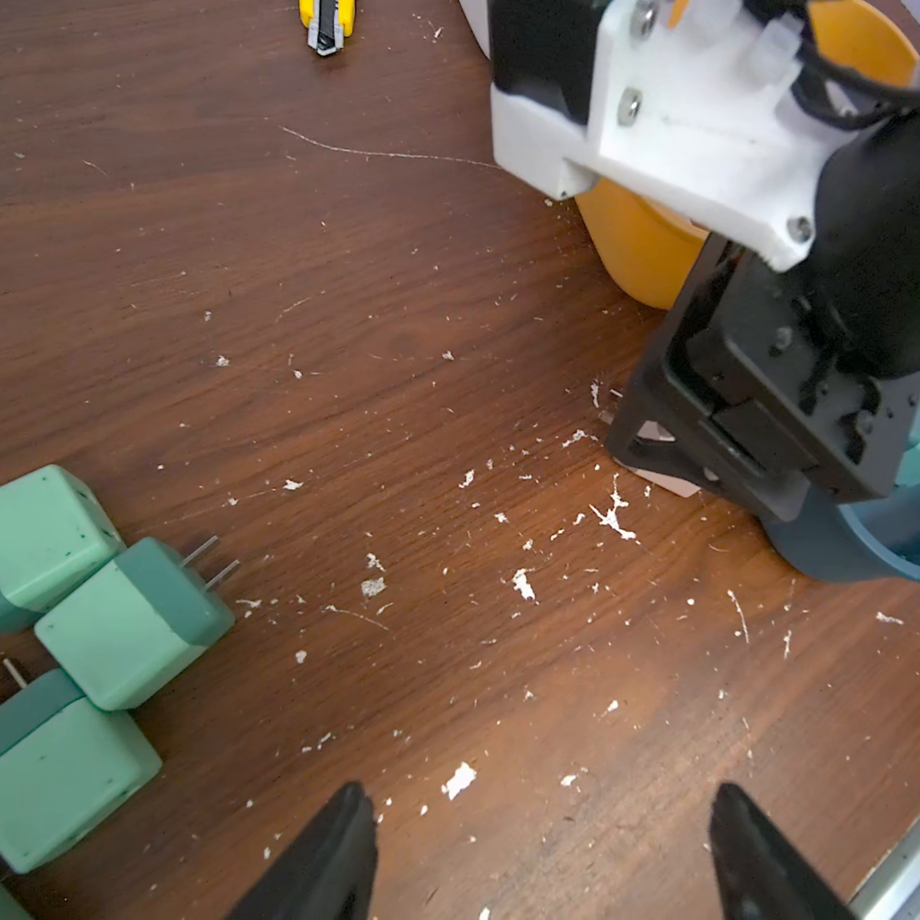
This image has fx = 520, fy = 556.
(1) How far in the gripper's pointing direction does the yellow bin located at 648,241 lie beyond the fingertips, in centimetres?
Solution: 22.7 cm
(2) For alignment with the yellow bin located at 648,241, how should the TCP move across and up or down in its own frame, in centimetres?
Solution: 5.8 cm to the right and 7.9 cm up
